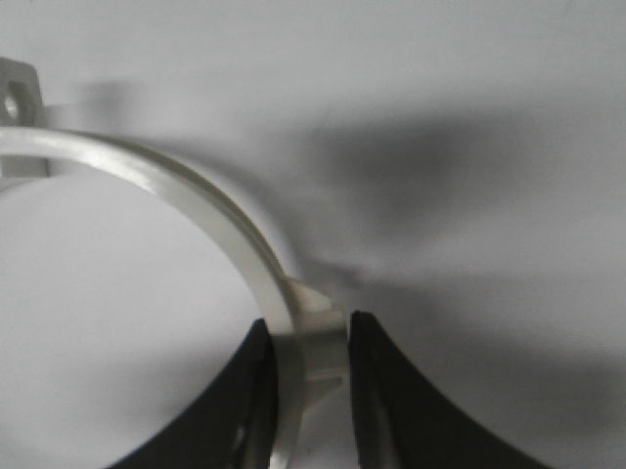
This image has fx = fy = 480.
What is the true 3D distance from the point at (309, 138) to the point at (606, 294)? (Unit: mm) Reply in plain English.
Looks like 96 millimetres.
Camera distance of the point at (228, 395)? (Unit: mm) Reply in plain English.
Depth: 79 millimetres.
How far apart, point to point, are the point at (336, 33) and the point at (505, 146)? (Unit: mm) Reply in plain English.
It's about 57 millimetres.
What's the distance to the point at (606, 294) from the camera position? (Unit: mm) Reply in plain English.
Roughly 139 millimetres.
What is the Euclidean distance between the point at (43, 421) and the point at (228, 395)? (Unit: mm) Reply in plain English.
Somewhere around 100 millimetres.
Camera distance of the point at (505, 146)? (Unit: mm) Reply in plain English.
Depth: 137 millimetres.
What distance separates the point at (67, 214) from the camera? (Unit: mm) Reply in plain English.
Maybe 141 millimetres.
